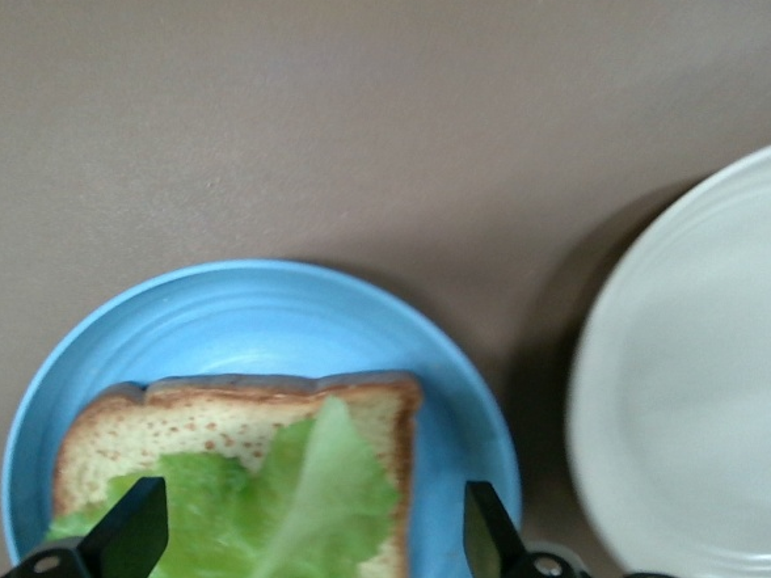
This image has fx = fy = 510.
* **measured fingertip distance to the slice:** 2in
* **tip-to-lettuce leaf offset:** Left 1in; down 1in; forward 0in
